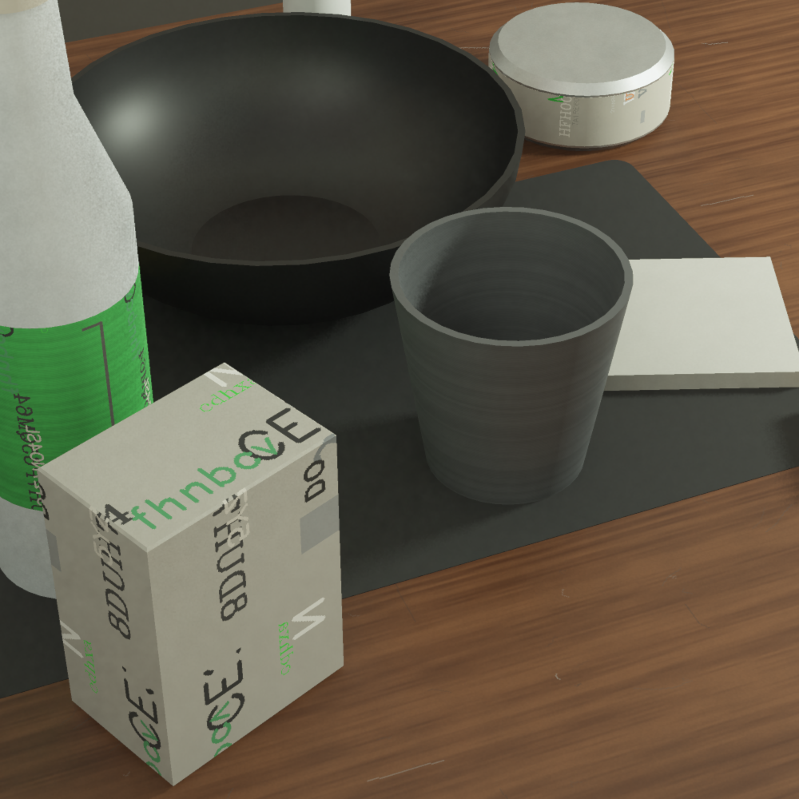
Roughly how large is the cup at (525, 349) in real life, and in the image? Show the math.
Real size ≈ 10.6 cm
Edge pixels: (497, 207), (555, 493)
Size in pixels = sqrt((555 - 497)^2 + (493 - 207)^2) = 292 px
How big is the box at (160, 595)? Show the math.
Real size ≈ 10.1 cm
Edge pixels: (65, 650), (337, 495)
Size in pixels = sqrt((337 - 65)^2 + (650 - 495)^2) = 313 px
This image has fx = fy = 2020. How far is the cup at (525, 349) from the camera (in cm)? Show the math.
Distance = focal length * real size / size in pixels = 2020 * 10.6 / 292 = 73.3 cm
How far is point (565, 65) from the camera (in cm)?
91.0
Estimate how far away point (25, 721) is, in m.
0.648
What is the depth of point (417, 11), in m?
1.026
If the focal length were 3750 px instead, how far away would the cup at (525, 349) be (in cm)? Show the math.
Distance = focal length * real size / size in pixels = 3750 * 10.6 / 292 = 136.1 cm
